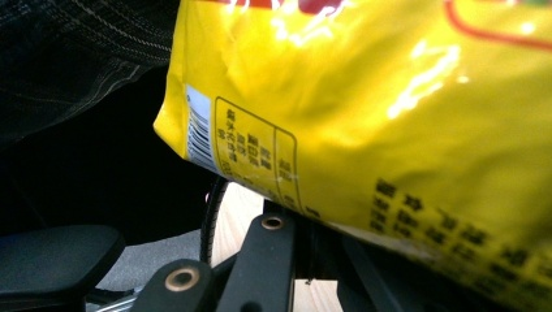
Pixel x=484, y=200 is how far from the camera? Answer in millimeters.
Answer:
45 millimeters
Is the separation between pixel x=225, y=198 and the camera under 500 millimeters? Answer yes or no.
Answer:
yes
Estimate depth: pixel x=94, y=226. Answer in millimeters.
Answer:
288 millimeters
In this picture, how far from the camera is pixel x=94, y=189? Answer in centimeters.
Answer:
93.2 centimeters
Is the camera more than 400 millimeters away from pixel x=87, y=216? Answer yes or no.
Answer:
yes
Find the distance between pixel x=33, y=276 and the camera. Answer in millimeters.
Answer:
241 millimeters
